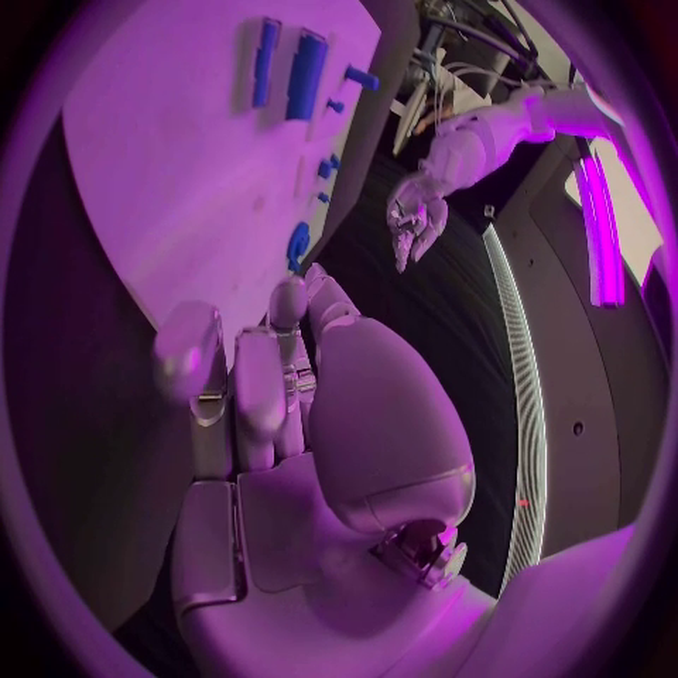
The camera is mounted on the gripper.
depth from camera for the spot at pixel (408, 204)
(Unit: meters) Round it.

Around 0.31 m.

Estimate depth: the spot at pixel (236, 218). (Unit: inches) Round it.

It's roughly 6 in from the lens.

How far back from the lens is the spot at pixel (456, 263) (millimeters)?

About 1559 mm from the camera.

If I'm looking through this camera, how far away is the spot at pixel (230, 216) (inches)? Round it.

The depth is 6 in.

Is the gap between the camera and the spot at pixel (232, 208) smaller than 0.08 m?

no

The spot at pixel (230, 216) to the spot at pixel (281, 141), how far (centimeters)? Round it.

Looks like 8 cm.

